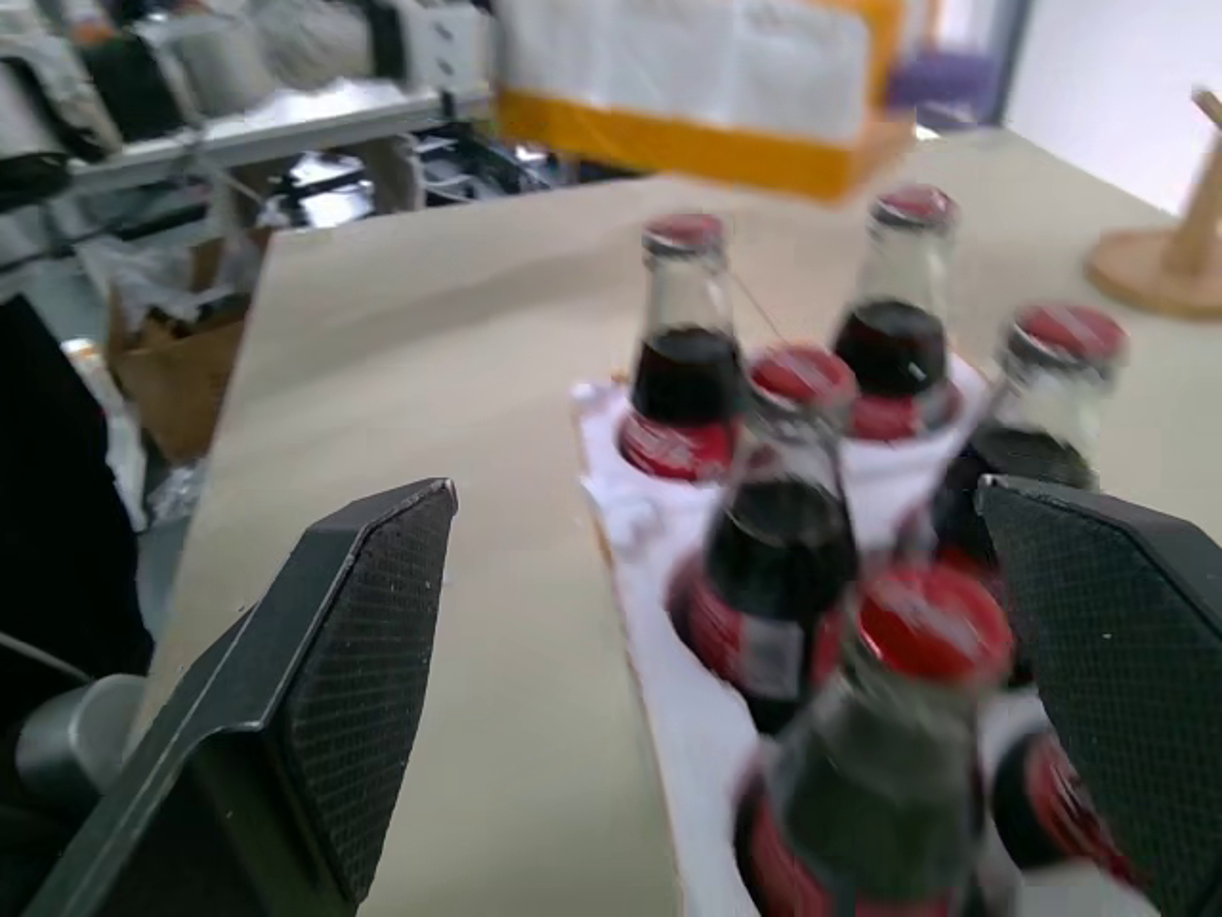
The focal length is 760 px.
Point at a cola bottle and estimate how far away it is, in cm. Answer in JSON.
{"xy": [680, 425], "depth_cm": 28.0}
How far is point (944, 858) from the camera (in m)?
0.15
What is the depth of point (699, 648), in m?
0.23
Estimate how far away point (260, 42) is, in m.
0.41
